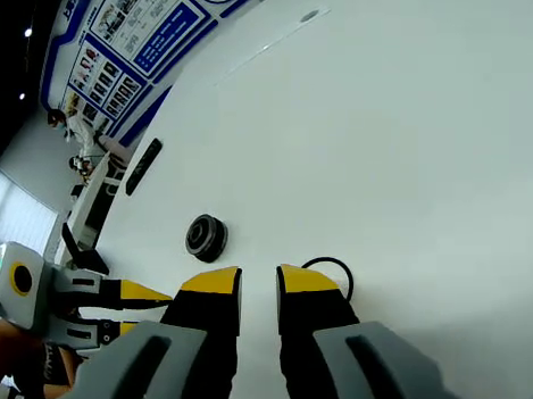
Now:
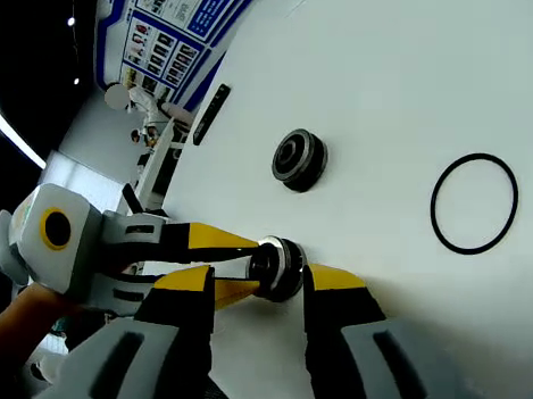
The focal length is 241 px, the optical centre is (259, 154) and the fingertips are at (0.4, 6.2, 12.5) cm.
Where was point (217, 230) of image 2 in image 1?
[142, 286]
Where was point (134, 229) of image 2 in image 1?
[79, 281]
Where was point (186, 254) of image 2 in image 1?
[119, 302]
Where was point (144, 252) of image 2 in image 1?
[87, 300]
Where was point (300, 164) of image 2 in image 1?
[204, 244]
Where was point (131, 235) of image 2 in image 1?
[76, 286]
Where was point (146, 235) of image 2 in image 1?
[88, 287]
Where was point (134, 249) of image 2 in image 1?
[79, 297]
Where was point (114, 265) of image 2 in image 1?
[63, 308]
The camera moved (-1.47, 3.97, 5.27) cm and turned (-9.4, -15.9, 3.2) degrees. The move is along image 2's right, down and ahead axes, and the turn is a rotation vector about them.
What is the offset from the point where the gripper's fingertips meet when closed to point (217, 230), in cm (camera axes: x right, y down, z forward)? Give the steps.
In image 1: (142, 286)
Lens distortion: too large to triangulate
Depth ≈ 15.3 cm
Right of the camera ≈ -2.8 cm
Down from the camera ≈ 5.0 cm
From the fingertips = (right, down, depth) − fingertips = (-2.8, 5.0, 15.3) − (0.4, 6.2, 12.5) = (-3.2, -1.2, 2.8) cm
If I closed now, would that point be between the fingertips? no
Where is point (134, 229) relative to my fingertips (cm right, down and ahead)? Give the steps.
In image 1: (79, 281)
Lens distortion: too large to triangulate
Depth ≈ 16.2 cm
Right of the camera ≈ -9.6 cm
Down from the camera ≈ 5.8 cm
From the fingertips = (right, down, depth) − fingertips = (-9.6, 5.8, 16.2) − (0.4, 6.2, 12.5) = (-10.0, -0.4, 3.7) cm
If I closed now, would that point be between the fingertips? no
